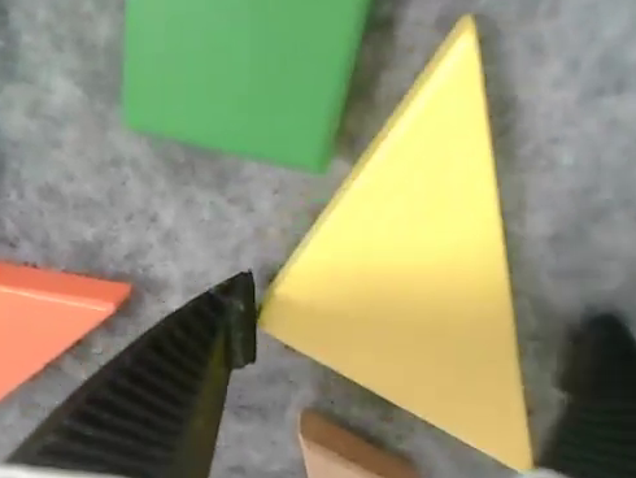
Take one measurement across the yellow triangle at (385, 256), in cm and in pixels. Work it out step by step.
Actual span ≈ 4.1 cm
Edge pixels: (279, 270), (504, 241)
Span in the image = √((504 − 279)² + (270 − 241)²) = 227 px
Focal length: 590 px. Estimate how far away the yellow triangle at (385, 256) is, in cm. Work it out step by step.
Depth = focal length × actual span ÷ span in the image = 590 × 4.1 ÷ 227 = 10.7 cm
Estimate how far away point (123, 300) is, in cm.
12.3
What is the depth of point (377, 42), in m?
0.091
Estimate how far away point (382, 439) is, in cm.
13.5
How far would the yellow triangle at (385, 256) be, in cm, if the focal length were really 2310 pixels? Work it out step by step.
Depth = focal length × actual span ÷ span in the image = 2310 × 4.1 ÷ 227 = 41.7 cm
